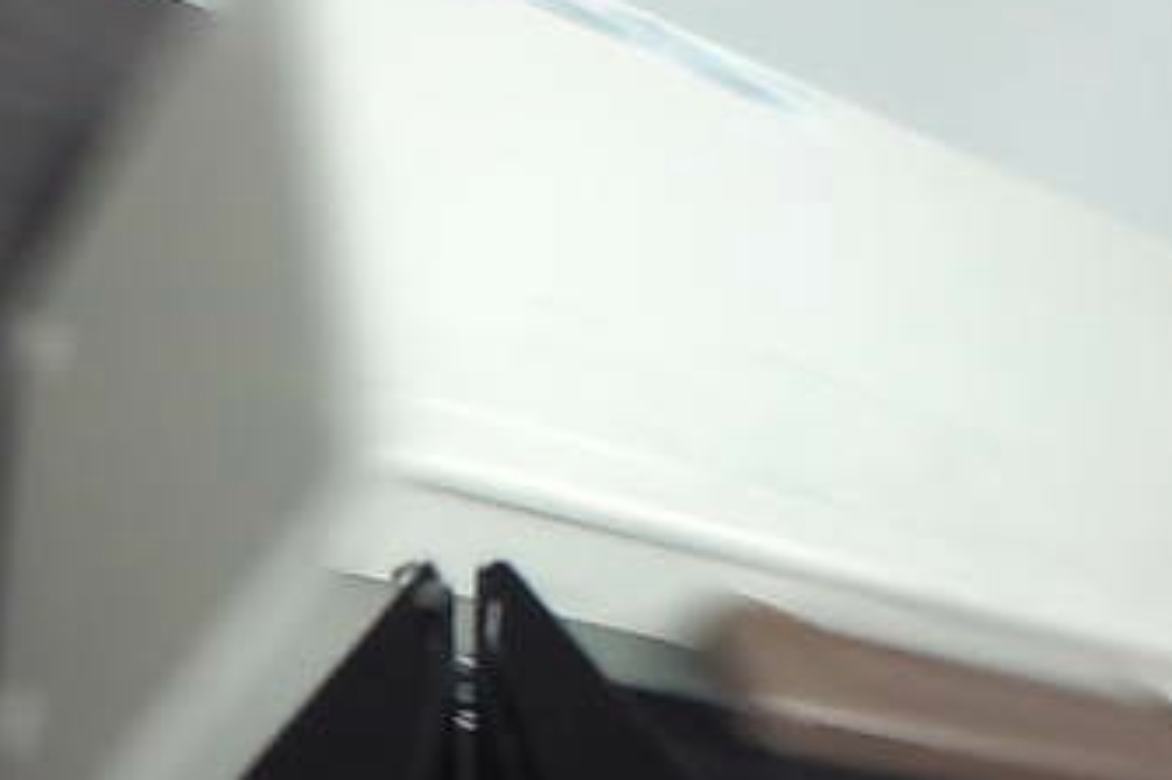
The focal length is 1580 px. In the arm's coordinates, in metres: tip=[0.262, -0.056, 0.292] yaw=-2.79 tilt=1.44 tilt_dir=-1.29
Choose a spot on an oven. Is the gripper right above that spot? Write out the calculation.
Oven: pixel (722, 407)
Going straight down, the gripper lands: below the image
Gap right in the image ≈ 0.088 m
Gap up in the image ≈ 0.161 m
Image right, in the arm's axes = (cos(yaw), sin(yaw)) = (cos(-2.79), sin(-2.79)) = (-0.939, -0.344)
Image up, in the arm's axes = (-sin(yaw), cos(yaw)) = (0.344, -0.939)
Move = gap right · image right + gap up · image up = 0.088 · (-0.939, -0.344) + 0.161 · (0.344, -0.939) = (-0.027, -0.181) m
Goal = tip + move = (0.262, -0.056) + (-0.027, -0.181) = (0.235, -0.237) m
Length of the move = √((-0.027)² + (-0.181)²) = 0.183 m
Lined up (within 0.02 m)? 0.183 ≥ 0.02, so no
